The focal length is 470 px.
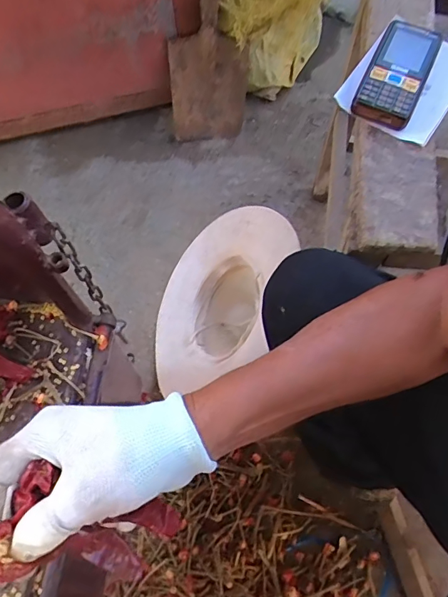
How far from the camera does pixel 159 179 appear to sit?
0.966 metres

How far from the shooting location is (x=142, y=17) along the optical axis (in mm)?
841

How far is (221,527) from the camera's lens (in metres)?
0.693

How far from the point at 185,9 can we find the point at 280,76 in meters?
0.236

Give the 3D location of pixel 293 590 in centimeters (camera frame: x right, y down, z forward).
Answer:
(10.0, 42.1, 67.3)

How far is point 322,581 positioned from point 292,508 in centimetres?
10.4

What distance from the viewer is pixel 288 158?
3.188 ft

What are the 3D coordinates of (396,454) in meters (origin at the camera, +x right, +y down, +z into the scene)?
(0.159, 0.144, 0.432)

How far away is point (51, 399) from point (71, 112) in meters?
0.788

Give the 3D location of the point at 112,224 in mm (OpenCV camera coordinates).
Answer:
(-221, -147, 925)

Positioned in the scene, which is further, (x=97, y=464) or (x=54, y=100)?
(x=54, y=100)

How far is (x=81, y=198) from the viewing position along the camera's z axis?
956mm

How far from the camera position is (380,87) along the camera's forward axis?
44.4 cm

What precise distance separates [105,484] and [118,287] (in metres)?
0.627

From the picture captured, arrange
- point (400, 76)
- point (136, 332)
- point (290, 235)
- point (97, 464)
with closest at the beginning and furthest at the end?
point (97, 464) → point (400, 76) → point (290, 235) → point (136, 332)

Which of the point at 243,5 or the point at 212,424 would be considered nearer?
the point at 212,424

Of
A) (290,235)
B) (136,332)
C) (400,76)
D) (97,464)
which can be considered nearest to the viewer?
(97,464)

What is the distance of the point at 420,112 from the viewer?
17.80 inches

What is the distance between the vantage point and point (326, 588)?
2.217 feet

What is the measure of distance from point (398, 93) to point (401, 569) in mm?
648

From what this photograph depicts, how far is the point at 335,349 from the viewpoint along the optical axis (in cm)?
31.4

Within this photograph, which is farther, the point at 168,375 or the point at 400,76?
the point at 168,375

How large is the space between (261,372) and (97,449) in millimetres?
109
